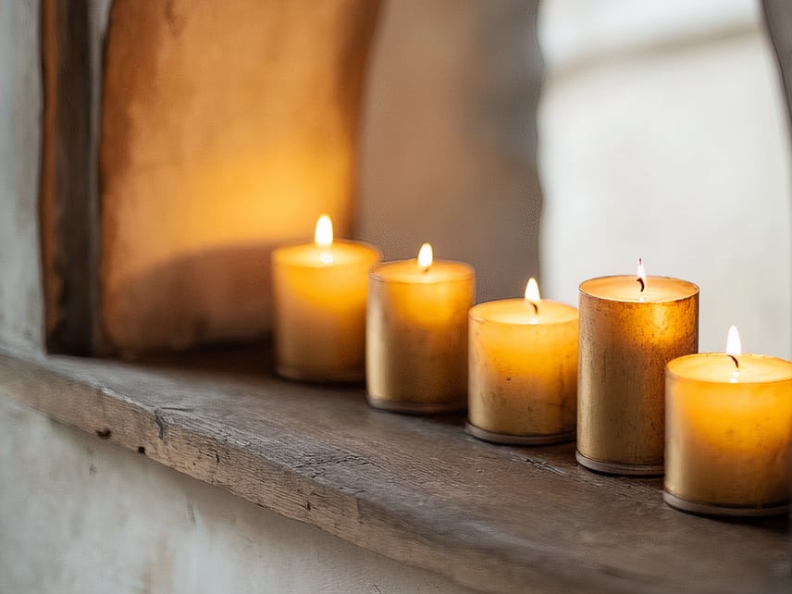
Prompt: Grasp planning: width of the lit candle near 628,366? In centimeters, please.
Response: 4.9

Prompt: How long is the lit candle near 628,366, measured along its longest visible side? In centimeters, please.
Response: 8.9

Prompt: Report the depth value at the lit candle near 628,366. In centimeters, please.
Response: 90.9

